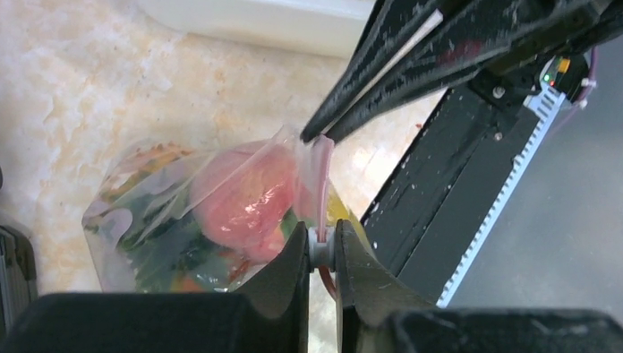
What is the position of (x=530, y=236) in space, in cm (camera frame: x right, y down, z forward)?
(25.8, 7.1, 44.3)

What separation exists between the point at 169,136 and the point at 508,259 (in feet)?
1.29

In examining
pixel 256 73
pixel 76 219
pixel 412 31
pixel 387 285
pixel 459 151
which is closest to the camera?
pixel 387 285

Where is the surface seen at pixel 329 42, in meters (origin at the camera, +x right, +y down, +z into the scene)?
(0.018, -0.126, 0.366)

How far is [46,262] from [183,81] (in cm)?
21.1

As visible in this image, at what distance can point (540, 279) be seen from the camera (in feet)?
1.44

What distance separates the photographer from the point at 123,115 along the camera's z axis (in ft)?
1.26

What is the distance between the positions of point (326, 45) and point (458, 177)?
20.9 cm

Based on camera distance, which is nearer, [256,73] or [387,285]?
[387,285]

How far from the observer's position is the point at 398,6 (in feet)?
0.35

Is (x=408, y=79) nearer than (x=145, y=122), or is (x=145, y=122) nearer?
(x=408, y=79)

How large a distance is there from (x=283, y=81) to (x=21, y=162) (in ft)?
0.85

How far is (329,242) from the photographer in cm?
12.7

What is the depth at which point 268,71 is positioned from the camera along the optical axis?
1.358 feet

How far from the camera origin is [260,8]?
29.4 centimetres

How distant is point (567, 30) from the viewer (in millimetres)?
118

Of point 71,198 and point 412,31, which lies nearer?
point 412,31

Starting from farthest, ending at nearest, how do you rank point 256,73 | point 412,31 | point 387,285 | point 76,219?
point 256,73 → point 76,219 → point 412,31 → point 387,285

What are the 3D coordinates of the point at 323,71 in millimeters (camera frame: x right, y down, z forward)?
(14, -115, 425)

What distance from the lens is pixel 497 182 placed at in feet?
1.45

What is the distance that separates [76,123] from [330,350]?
13.03 inches

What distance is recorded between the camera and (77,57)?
0.38 m

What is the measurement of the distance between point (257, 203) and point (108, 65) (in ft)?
0.91
